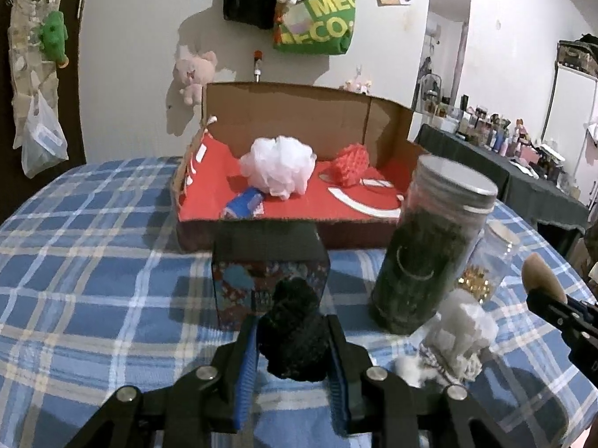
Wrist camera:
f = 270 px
Determine whether the black pom-pom @ (293, 333) is narrower than 0.04 m. True or false?
=> True.
How far away from the viewer does the black pom-pom @ (293, 333) sit, in metres?
=> Around 0.104 m.
I need to know which is nearer the camera, the red pom-pom @ (349, 166) or the cardboard box @ (253, 253).
=> The cardboard box.
What is the true 3D distance from the tall jar @ (448, 204) to the black pom-pom @ (293, 333), in metres?
=> Around 0.109 m.
How far apart are the red pom-pom @ (349, 166) and the cardboard box @ (253, 253) in real space, point to point, in metres?
=> Around 0.287 m.
